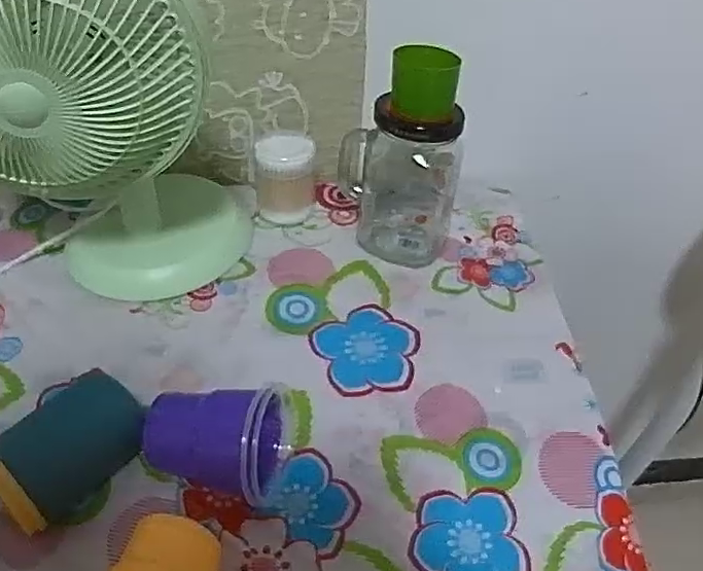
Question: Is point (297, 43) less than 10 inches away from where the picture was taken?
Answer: nope

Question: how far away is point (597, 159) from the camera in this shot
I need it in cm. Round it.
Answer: 69 centimetres from the camera.

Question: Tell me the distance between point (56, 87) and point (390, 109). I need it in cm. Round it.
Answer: Looks like 26 centimetres.

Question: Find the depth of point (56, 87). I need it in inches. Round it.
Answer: Somewhere near 14 inches.

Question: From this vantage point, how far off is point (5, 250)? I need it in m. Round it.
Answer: Point (5, 250) sits about 0.58 metres away.

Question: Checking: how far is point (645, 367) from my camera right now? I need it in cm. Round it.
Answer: I'd say 96 centimetres.

